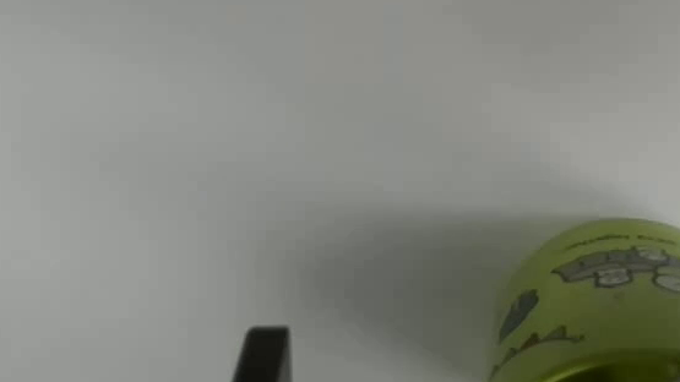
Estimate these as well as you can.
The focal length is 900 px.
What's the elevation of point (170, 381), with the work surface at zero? Approx. 0 millimetres
